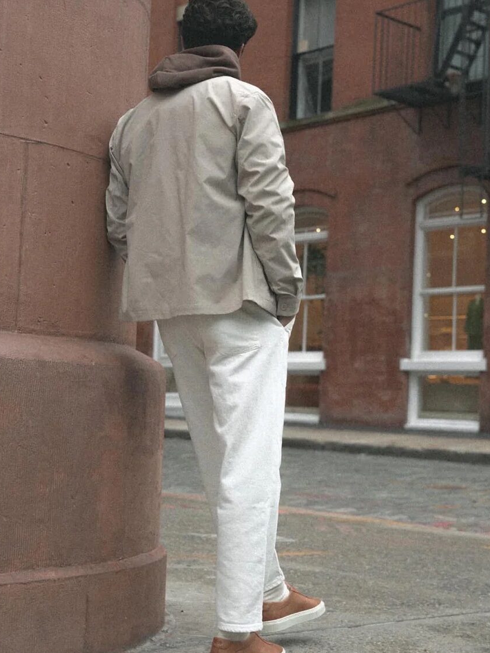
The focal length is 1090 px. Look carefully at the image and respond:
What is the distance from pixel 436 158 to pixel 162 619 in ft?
44.4

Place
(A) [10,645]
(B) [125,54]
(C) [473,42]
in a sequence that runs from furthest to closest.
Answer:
(C) [473,42] → (B) [125,54] → (A) [10,645]

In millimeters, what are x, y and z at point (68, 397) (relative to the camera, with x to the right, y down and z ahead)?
(-518, 208, 3185)

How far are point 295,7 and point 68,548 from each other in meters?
17.1

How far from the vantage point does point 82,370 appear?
3.24 m

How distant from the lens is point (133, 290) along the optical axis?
10.8ft

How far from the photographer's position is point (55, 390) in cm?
316

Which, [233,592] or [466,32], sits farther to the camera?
[466,32]

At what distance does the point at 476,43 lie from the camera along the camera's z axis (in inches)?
622

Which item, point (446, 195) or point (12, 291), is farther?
point (446, 195)

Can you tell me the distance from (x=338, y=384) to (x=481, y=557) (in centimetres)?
1172

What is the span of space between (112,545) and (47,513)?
0.94 feet

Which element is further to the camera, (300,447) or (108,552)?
(300,447)

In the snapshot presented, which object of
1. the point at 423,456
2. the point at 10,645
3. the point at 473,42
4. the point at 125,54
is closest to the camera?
the point at 10,645

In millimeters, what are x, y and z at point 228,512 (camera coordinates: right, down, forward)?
(-46, 528, 3091)

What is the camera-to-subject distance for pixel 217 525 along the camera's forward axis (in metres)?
3.14

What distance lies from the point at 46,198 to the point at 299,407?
15.2 m

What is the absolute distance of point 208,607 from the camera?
4040mm

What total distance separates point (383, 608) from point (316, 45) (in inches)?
621

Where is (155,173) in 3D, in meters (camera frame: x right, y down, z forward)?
(-0.27, -0.46, 3.25)

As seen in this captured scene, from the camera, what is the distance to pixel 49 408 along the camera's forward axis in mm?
3132

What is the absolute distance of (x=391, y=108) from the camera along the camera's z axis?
1699 cm

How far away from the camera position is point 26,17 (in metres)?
3.21
